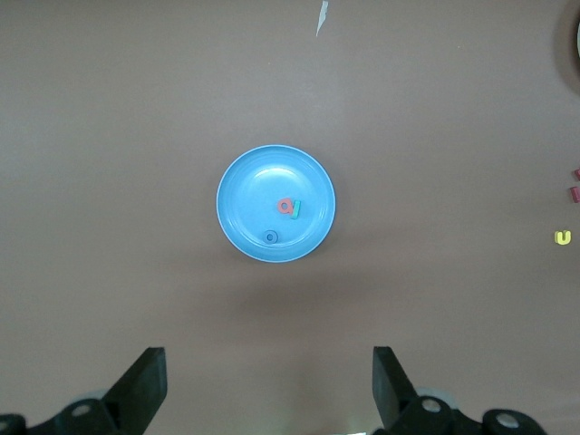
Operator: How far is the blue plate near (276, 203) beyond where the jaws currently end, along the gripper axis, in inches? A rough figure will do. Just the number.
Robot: 18
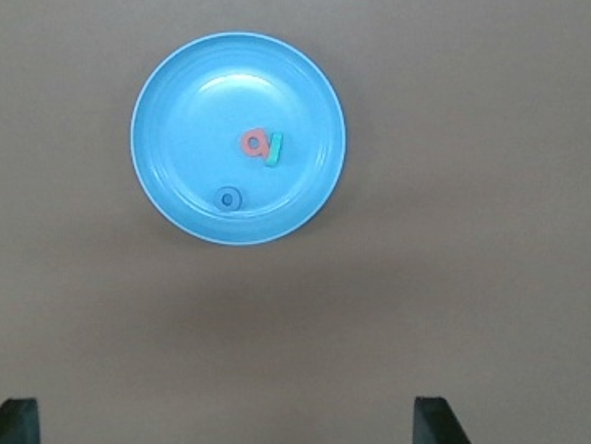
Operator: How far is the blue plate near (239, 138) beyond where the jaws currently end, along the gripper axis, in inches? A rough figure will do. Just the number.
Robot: 18
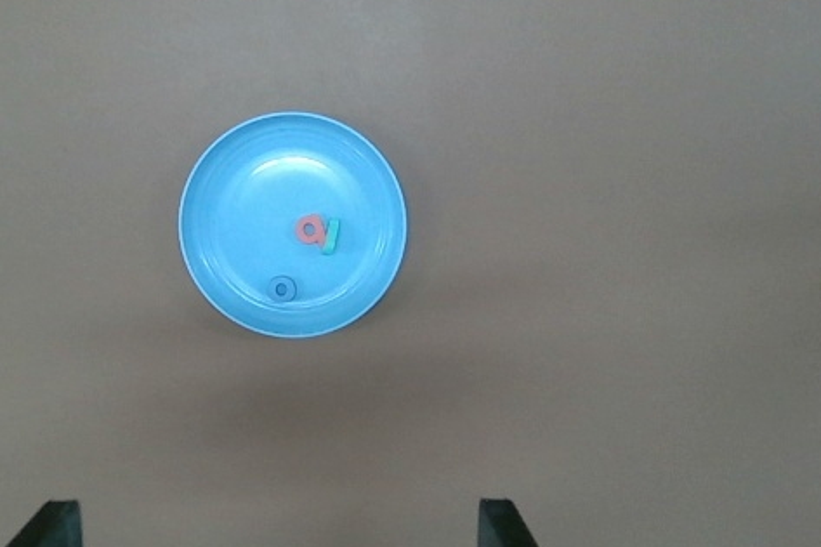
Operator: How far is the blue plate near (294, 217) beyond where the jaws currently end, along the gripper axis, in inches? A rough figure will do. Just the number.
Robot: 18
